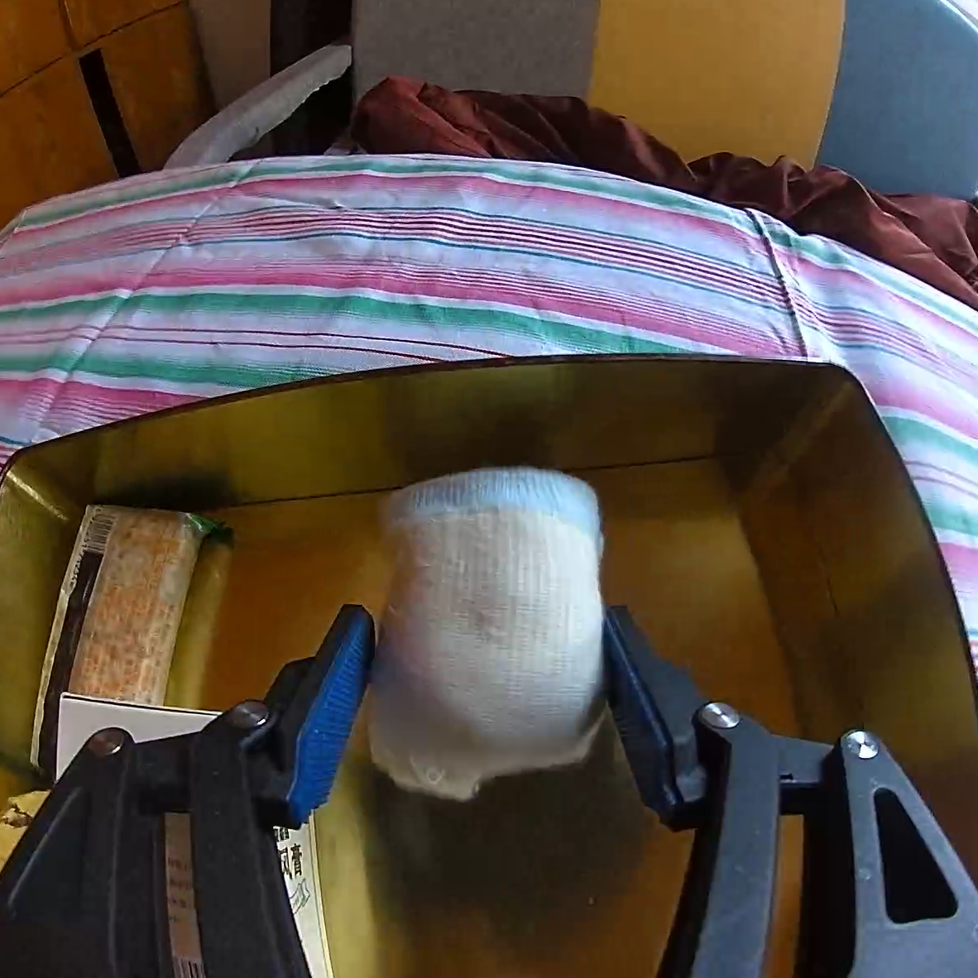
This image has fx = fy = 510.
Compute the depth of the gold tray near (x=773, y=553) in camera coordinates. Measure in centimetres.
The depth is 14.8cm.

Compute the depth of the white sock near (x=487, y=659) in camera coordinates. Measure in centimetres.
The depth is 9.2cm.

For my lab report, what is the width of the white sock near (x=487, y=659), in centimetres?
roughly 4.6cm

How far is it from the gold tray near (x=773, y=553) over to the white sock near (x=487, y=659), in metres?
Roughly 0.111m in a straight line.

